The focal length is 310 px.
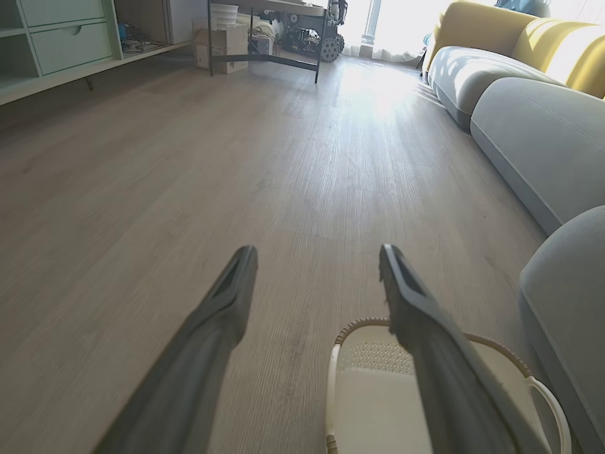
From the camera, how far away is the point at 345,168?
1.214m

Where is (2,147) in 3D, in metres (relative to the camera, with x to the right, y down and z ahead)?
(-1.050, -0.277, 1.098)

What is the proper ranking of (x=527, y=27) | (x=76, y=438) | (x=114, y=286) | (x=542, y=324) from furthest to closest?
(x=527, y=27) > (x=114, y=286) > (x=542, y=324) > (x=76, y=438)

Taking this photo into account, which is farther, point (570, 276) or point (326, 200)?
point (326, 200)

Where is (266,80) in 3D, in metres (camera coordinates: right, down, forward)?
(-0.253, -1.032, 2.149)

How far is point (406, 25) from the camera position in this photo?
10.634 ft

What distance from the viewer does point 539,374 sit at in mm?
578

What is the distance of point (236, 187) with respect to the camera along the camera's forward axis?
1026mm

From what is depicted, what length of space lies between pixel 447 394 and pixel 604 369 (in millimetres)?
567

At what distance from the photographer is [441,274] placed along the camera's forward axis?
789mm

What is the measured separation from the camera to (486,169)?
1348 mm

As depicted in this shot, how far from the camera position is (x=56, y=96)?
151.3cm

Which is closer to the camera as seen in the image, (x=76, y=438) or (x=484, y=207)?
(x=76, y=438)

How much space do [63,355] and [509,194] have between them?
57.14 inches

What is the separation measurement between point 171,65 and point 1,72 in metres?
1.234

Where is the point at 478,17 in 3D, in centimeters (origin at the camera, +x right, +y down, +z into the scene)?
(140.9, -168.3, 226.8)

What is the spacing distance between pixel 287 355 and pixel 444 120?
72.56 inches

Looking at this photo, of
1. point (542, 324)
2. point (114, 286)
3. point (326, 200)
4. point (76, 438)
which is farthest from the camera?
point (326, 200)

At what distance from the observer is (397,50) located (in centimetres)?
339.5

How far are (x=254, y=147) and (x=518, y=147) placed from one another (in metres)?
1.045

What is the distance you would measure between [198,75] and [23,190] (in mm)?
1450

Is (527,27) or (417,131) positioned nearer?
(417,131)

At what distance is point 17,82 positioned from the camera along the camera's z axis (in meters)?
1.082
